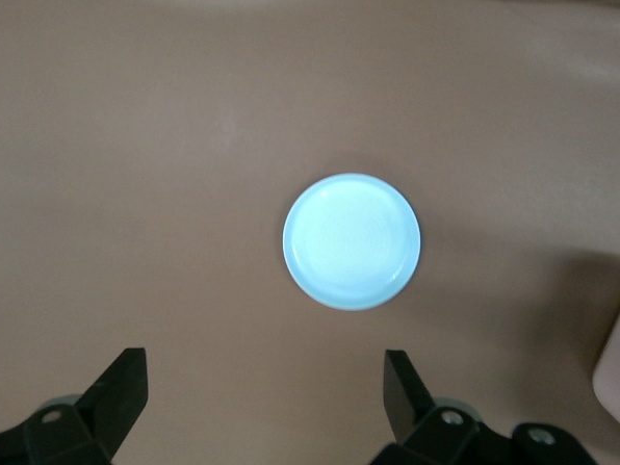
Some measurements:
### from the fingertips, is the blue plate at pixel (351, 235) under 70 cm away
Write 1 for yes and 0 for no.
1

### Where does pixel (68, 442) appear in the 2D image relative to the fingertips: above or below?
below

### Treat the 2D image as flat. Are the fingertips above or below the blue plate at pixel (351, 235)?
below

